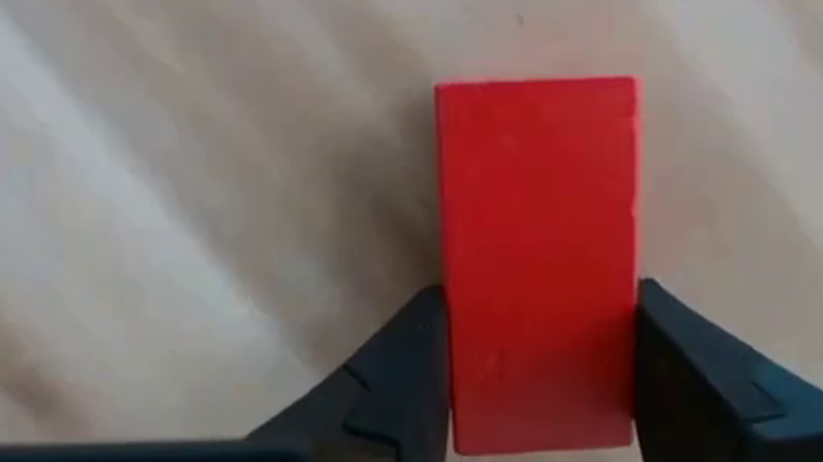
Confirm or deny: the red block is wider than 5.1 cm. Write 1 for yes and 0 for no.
0
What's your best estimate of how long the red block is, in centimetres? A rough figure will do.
End to end, the red block spans about 6 cm.
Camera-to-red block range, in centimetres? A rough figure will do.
The depth of the red block is 9 cm.
